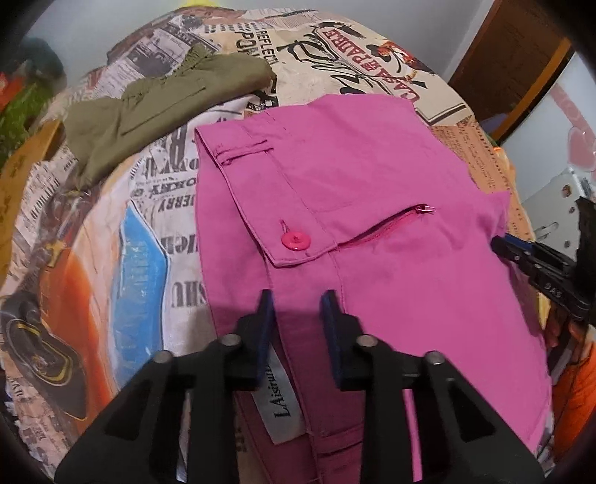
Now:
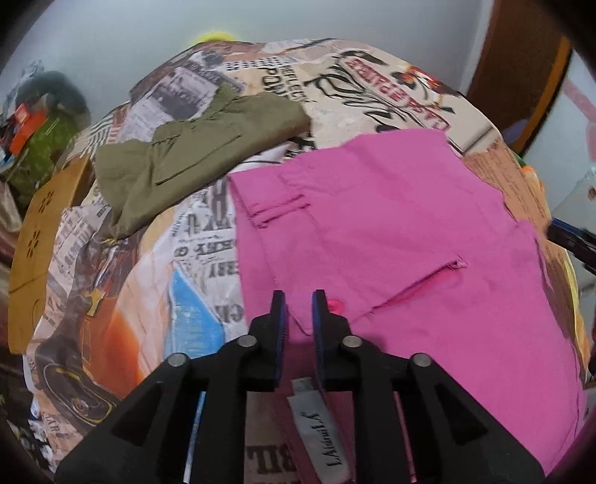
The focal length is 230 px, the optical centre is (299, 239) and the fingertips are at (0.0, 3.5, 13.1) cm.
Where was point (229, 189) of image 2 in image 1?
[188, 136]
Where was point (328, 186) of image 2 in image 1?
[291, 135]
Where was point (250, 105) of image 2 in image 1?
[219, 62]
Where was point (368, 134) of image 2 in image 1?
[332, 94]
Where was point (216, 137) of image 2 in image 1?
[182, 90]
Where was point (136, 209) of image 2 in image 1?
[100, 159]
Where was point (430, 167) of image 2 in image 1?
[390, 128]
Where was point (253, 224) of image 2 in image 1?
[215, 162]
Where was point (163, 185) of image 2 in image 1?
[128, 135]
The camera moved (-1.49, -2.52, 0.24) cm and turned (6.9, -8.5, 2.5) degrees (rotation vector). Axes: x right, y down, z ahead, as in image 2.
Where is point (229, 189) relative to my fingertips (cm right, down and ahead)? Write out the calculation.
Same point in image 1: (188, 136)
Lens distortion: too large to triangulate
Depth by eye: about 21.1 cm
Right of the camera: about -6.8 cm
Down from the camera: about -4.8 cm
From the fingertips = (right, down, depth) - fingertips = (-6.8, -4.8, 21.1) - (0.0, 3.5, 13.1) = (-6.8, -8.3, 8.0) cm
Between the fingers? no
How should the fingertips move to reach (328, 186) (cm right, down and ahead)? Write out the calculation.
Same point in image 1: (291, 135)
Lens distortion: too large to triangulate
Depth by eye: about 21.0 cm
Right of the camera: about 2.7 cm
Down from the camera: about -5.0 cm
From the fingertips = (right, down, depth) - fingertips = (2.7, -5.0, 21.0) - (0.0, 3.5, 13.1) = (2.7, -8.5, 7.9) cm
Between the fingers? no
